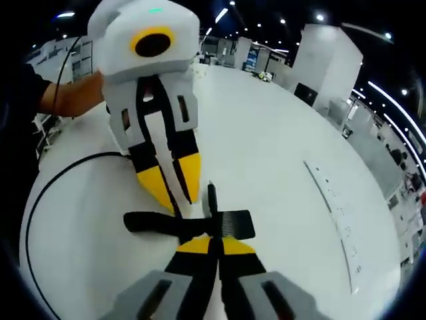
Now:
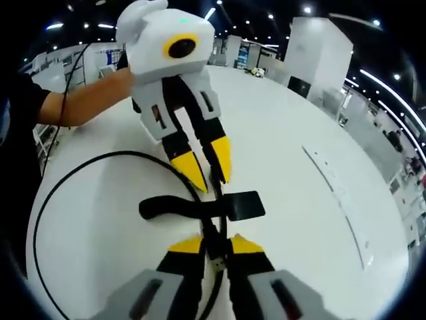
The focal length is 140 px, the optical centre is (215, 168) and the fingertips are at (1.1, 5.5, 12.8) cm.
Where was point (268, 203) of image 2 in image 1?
[259, 225]
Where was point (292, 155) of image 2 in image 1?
[290, 168]
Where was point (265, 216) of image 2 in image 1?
[255, 238]
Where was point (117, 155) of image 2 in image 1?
[106, 156]
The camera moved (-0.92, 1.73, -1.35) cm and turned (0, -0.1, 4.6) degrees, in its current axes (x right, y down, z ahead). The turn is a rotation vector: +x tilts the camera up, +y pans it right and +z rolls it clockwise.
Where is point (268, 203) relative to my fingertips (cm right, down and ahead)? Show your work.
Same point in image 1: (259, 225)
Lens distortion: too large to triangulate
Depth ≈ 16.2 cm
Right of the camera ≈ 6.6 cm
Down from the camera ≈ 4.3 cm
Offset = (right, down, depth) − fingertips = (6.6, 4.3, 16.2) − (1.1, 5.5, 12.8) = (5.5, -1.2, 3.4) cm
Between the fingers? no
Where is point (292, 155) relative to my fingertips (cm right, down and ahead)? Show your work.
Same point in image 1: (290, 168)
Lens distortion: too large to triangulate
Depth ≈ 24.0 cm
Right of the camera ≈ 14.9 cm
Down from the camera ≈ -2.5 cm
Offset = (right, down, depth) − fingertips = (14.9, -2.5, 24.0) − (1.1, 5.5, 12.8) = (13.8, -8.0, 11.2) cm
Between the fingers? no
